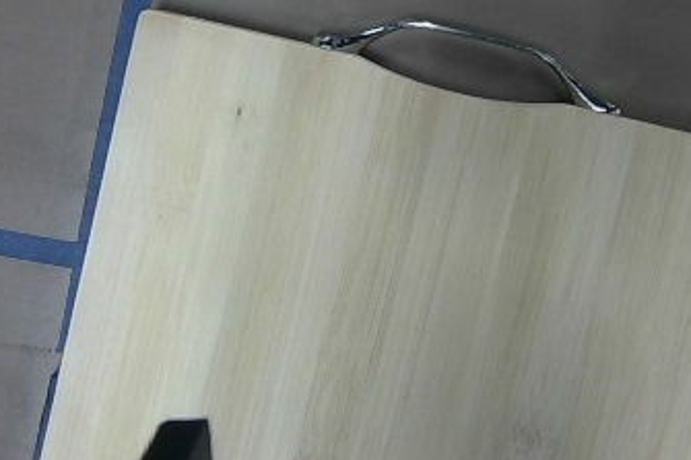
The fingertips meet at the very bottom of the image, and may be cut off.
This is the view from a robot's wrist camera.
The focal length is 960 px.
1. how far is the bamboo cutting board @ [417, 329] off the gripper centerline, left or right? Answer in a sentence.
The TCP must translate sideways to align with the bamboo cutting board, by 0.6 in to the left.
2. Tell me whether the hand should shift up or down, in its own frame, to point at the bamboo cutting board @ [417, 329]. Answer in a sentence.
For pointing at the bamboo cutting board @ [417, 329], the required vertical shift in the tool frame is down.
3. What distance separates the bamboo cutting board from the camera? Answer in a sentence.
Seen from the camera, the bamboo cutting board lies at a depth of 14.1 in.
